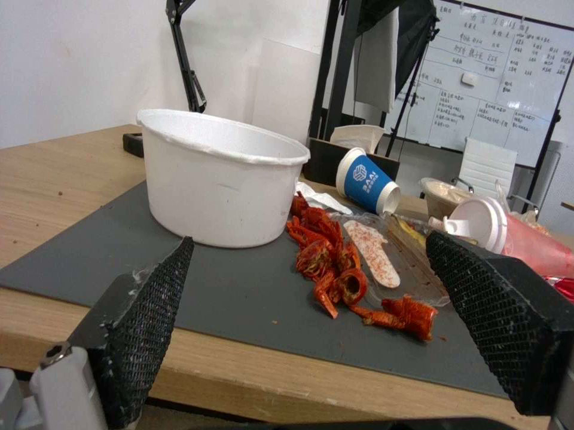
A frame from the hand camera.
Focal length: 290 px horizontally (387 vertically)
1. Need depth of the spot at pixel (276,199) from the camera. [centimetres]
Its depth is about 33.9 cm.
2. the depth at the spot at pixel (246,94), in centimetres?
It's roughly 77.3 cm from the lens.
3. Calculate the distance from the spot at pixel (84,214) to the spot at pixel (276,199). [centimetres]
Best guess: 22.8 cm.
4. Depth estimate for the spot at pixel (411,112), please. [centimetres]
Somewhere near 250.3 cm.
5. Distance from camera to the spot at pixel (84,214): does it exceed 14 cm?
Yes.
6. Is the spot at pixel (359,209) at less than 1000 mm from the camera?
Yes.
